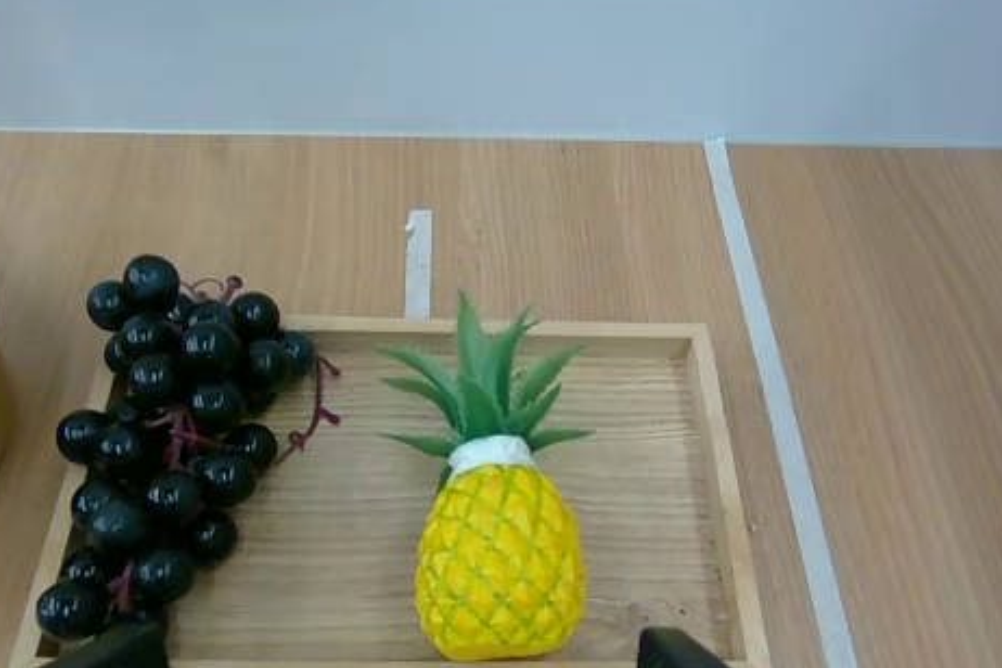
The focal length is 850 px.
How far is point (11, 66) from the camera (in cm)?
42.8
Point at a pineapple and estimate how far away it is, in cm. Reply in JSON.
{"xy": [499, 573], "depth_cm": 26.5}
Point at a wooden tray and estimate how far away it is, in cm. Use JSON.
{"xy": [306, 617], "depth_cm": 31.3}
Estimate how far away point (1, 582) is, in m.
0.325
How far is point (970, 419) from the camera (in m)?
0.382
